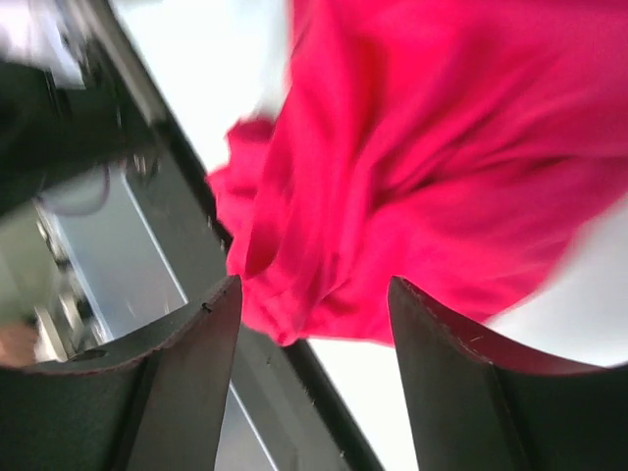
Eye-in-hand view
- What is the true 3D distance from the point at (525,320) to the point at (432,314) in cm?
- Around 14.5cm.
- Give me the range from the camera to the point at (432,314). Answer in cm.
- I'd say 10.1cm.
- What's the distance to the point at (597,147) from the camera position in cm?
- The point at (597,147) sits about 16.3cm away.
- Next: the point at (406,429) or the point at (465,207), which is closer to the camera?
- It looks like the point at (465,207) is nearer.
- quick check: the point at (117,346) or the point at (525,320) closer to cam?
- The point at (117,346) is nearer the lens.
